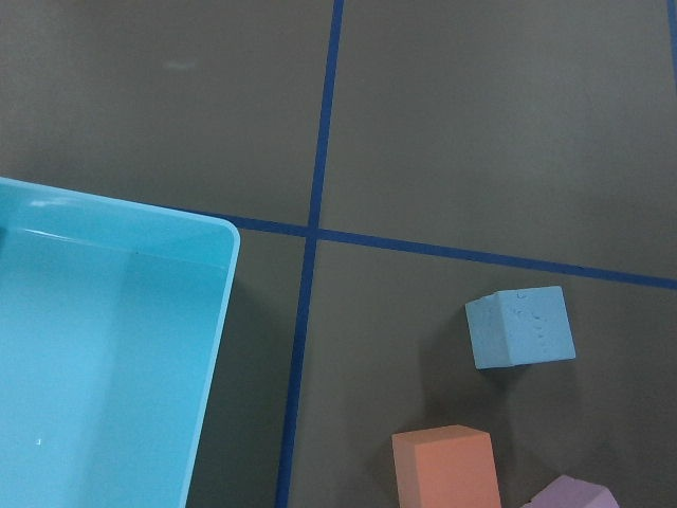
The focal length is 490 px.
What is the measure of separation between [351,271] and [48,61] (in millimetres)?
318

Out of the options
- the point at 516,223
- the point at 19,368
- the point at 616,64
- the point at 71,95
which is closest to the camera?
the point at 19,368

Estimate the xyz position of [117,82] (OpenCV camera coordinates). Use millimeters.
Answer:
(-193, -152, 428)

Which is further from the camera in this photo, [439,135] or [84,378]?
[439,135]

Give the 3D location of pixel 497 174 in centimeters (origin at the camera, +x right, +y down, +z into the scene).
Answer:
(15.4, -7.9, 47.4)

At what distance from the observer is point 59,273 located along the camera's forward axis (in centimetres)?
38.3

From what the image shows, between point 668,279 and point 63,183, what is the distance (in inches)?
22.10

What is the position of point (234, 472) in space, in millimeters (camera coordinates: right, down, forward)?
(-81, 168, 381)

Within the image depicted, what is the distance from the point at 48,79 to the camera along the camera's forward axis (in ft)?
1.372

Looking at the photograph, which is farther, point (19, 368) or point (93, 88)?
point (93, 88)

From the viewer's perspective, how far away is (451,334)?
1.419 feet

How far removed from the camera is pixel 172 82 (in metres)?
0.437

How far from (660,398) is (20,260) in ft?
1.858

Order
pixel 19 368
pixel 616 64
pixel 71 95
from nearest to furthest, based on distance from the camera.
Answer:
pixel 19 368 → pixel 71 95 → pixel 616 64

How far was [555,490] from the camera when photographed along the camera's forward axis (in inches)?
15.95

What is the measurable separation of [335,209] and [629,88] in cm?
35.3

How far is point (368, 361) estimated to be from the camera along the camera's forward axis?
1.363 ft

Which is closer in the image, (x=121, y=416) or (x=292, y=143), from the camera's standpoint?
(x=121, y=416)

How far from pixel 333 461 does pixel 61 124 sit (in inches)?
14.15

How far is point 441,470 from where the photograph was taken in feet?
1.153

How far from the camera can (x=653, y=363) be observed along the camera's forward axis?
460mm

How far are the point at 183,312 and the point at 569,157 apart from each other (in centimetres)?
39.6

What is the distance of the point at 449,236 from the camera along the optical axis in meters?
0.452
